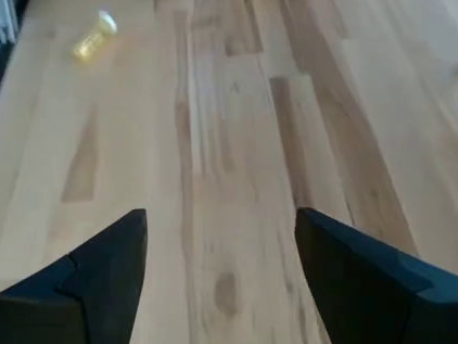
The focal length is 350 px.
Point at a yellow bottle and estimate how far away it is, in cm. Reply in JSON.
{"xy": [103, 30], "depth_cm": 43.6}
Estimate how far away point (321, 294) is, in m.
0.090
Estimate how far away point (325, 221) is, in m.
0.094
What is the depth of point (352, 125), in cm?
34.2
